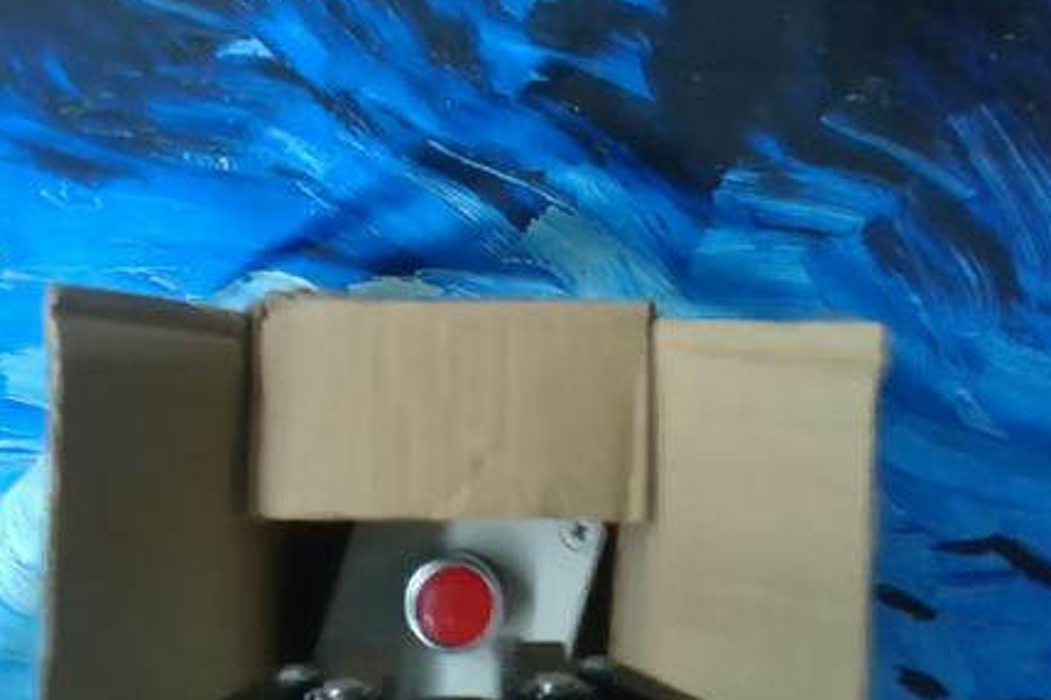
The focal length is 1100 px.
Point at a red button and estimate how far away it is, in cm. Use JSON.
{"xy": [456, 600], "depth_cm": 32.0}
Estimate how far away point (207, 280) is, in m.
0.422
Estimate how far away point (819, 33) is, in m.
0.422
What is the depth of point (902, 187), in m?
0.419
